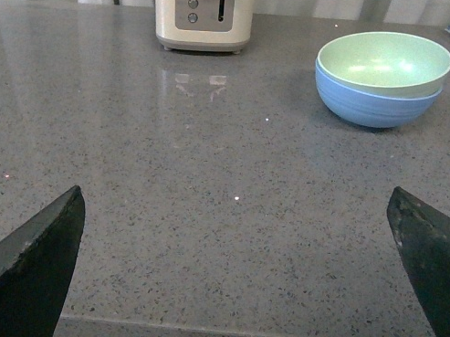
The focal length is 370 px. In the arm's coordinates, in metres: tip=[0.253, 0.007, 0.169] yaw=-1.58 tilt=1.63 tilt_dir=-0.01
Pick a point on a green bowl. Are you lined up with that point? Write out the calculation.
Green bowl: at (396, 65)
Going straight down, the gripper lands: below the picture
Error right in the picture ≈ 0.237 m
Error up in the picture ≈ 0.345 m
Picture right, in the arm's axes = (cos(yaw), sin(yaw)) = (cos(-1.58), sin(-1.58)) = (-0.009, -1.000)
Picture up, in the arm's axes = (-sin(yaw), cos(yaw)) = (1.000, -0.009)
Move = error right × picture right + error up × picture up = 0.237 × (-0.009, -1.000) + 0.345 × (1.000, -0.009) = (0.343, -0.240) m
New position = tip + move = (0.253, 0.007) + (0.343, -0.240) = (0.596, -0.233) m
Distance to move = √(0.343² + (-0.240)²) = 0.419 m
Lined up (within 0.02 m)? 0.419 ≥ 0.02, so no
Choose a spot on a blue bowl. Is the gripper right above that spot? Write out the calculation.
Blue bowl: at (360, 108)
Going straight down, the gripper lands: below the picture
Error right in the picture ≈ 0.165 m
Error up in the picture ≈ 0.267 m
Picture right, in the arm's axes = (cos(yaw), sin(yaw)) = (cos(-1.58), sin(-1.58)) = (-0.009, -1.000)
Picture up, in the arm's axes = (-sin(yaw), cos(yaw)) = (1.000, -0.009)
Move = error right × picture right + error up × picture up = 0.165 × (-0.009, -1.000) + 0.267 × (1.000, -0.009) = (0.266, -0.167) m
New position = tip + move = (0.253, 0.007) + (0.266, -0.167) = (0.519, -0.160) m
Distance to move = √(0.266² + (-0.167)²) = 0.314 m
Lined up (within 0.02 m)? 0.314 ≥ 0.02, so no
